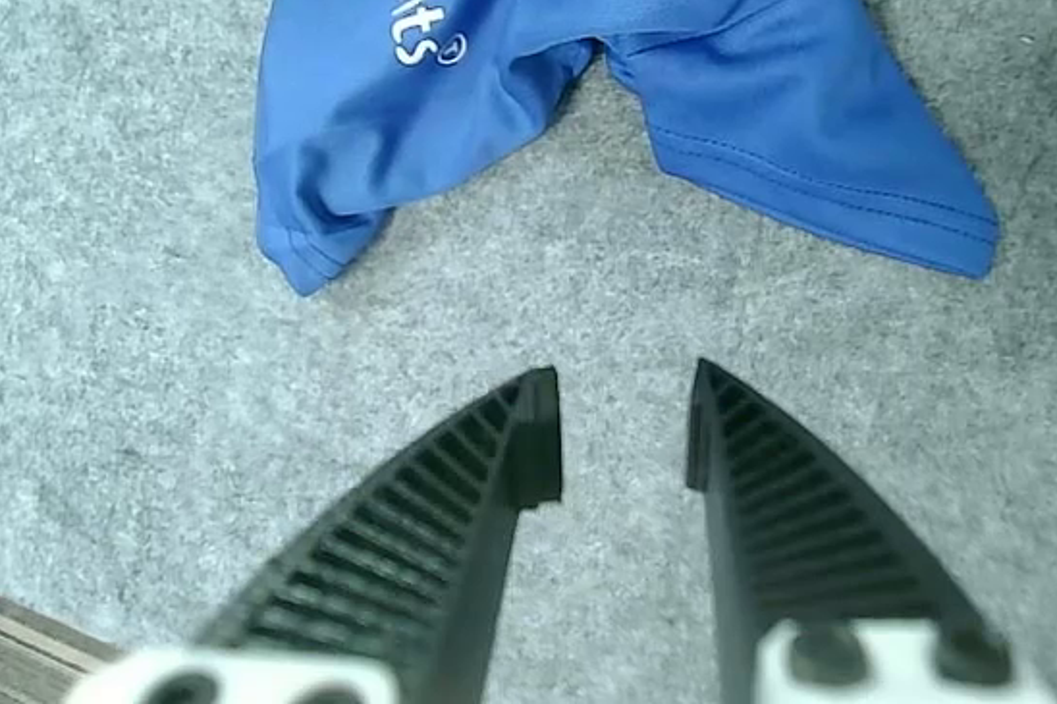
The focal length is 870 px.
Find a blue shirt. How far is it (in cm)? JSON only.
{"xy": [631, 8], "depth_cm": 23.7}
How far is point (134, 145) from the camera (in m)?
0.35
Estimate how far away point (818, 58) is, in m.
0.25
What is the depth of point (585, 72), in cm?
29.7
